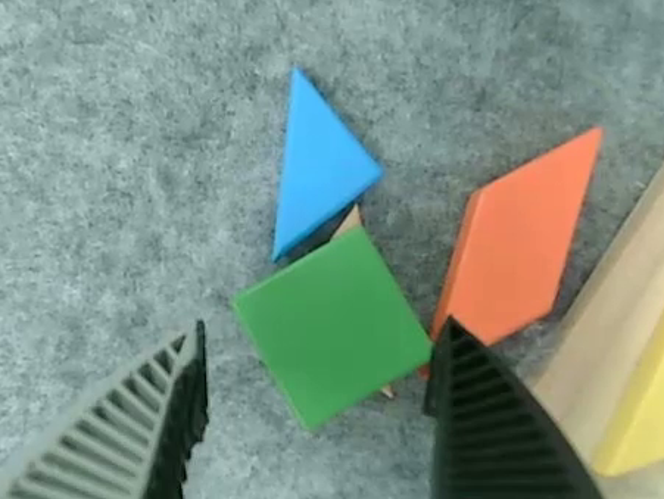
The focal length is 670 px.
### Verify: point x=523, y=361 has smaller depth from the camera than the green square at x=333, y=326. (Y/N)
N

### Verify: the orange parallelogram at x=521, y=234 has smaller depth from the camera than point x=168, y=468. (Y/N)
N

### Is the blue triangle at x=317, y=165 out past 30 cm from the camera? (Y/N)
N

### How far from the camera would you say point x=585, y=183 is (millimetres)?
About 154 mm

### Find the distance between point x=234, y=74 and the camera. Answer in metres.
About 0.152 m

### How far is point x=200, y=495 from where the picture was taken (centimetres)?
About 15.1 cm

